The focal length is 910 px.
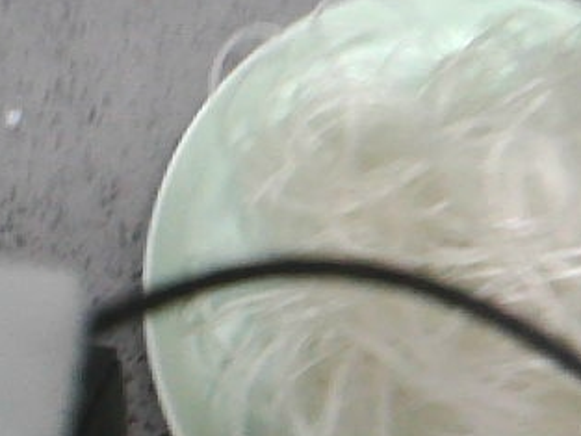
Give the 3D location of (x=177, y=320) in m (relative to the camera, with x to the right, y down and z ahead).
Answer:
(-0.029, 0.026, 0.239)

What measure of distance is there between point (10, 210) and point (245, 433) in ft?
0.298

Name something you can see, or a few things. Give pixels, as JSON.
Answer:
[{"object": "vermicelli", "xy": [557, 266]}, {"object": "black cable", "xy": [331, 273]}]

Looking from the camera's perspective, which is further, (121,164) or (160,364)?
(121,164)

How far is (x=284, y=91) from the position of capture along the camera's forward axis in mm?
270

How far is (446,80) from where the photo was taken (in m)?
0.280

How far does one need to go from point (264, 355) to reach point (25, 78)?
0.110 meters

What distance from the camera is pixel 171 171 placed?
244 mm

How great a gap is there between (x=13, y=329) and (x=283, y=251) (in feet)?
0.471

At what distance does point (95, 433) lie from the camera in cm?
10.1

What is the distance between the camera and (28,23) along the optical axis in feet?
0.923

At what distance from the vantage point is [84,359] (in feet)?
0.359

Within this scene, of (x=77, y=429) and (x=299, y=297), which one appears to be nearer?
(x=77, y=429)

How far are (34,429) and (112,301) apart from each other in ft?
0.514

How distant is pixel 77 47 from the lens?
0.280m

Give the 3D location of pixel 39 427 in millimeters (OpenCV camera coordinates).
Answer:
(-26, 22, 98)

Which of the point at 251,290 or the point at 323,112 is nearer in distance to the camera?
the point at 251,290

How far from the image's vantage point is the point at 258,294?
246mm
